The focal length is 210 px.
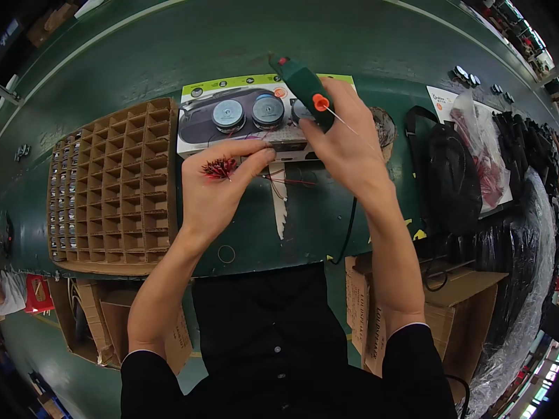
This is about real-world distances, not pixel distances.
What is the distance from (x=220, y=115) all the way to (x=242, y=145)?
88 millimetres

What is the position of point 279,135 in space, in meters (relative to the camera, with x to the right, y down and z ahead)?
(0.000, -0.105, 0.290)

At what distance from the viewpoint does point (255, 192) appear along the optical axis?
1.279 ft

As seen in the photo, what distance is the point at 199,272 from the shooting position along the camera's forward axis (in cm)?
36.5

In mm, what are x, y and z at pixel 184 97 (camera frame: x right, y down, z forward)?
(-154, -181, 287)

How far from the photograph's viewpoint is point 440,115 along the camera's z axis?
0.42 m

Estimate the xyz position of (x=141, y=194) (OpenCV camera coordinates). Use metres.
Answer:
(-0.248, -0.026, 0.328)

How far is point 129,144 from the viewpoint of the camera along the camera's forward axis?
34.7cm

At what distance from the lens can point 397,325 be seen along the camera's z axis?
275 millimetres

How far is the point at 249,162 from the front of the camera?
0.22 meters

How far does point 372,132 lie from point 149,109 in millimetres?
405

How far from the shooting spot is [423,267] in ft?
2.21

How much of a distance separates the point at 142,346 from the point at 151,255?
167 mm

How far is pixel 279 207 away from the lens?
0.39 m

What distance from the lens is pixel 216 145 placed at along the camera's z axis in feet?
0.70

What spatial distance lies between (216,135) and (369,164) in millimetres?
206
